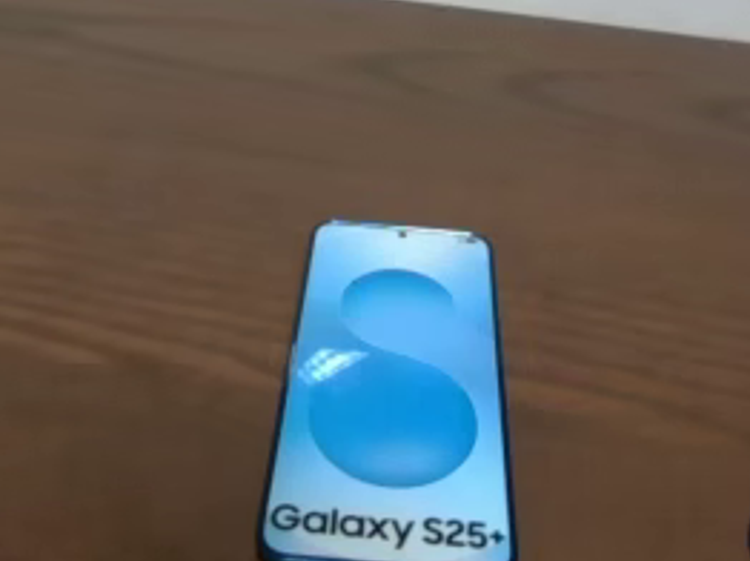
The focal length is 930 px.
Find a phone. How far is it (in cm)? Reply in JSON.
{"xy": [390, 479], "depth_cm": 28.3}
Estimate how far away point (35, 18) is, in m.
0.547
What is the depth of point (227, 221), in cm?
39.9
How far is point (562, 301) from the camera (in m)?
0.374
